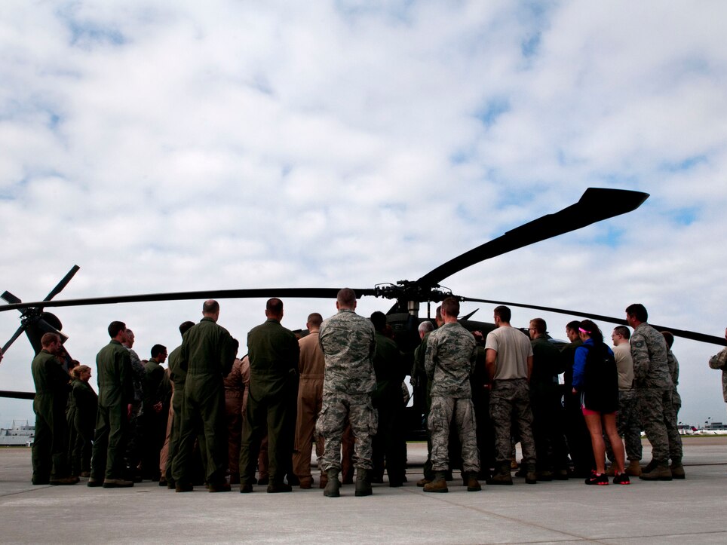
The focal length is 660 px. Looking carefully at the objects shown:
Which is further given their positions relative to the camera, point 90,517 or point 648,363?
point 648,363

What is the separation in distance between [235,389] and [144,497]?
1879mm

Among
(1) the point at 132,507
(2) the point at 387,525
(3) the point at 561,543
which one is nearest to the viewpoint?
(3) the point at 561,543

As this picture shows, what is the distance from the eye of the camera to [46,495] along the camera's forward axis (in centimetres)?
576

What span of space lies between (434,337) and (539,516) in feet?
7.75

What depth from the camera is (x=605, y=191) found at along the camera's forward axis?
17.2ft

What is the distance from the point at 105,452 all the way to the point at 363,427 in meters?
2.92

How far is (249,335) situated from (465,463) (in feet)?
7.77

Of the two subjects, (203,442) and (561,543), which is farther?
(203,442)

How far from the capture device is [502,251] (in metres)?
7.15

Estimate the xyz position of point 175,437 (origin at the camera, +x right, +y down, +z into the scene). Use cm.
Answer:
(-183, 161, 638)

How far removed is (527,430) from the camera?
6537 mm

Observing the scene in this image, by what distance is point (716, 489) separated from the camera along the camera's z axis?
18.3 feet

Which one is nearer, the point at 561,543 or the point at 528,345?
the point at 561,543

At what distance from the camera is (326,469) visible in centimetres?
565

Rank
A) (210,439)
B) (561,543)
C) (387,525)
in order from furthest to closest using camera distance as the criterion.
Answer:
1. (210,439)
2. (387,525)
3. (561,543)

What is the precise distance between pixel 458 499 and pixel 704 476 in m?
3.83

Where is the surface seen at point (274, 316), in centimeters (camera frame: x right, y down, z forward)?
(-88, 44, 649)

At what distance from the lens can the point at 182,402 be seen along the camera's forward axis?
21.6 ft

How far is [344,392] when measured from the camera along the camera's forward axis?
5804mm

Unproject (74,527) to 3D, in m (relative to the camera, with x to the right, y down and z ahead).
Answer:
(-1.67, 1.48, 3.79)

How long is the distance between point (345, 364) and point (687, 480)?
151 inches

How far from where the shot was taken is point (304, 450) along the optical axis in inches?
264
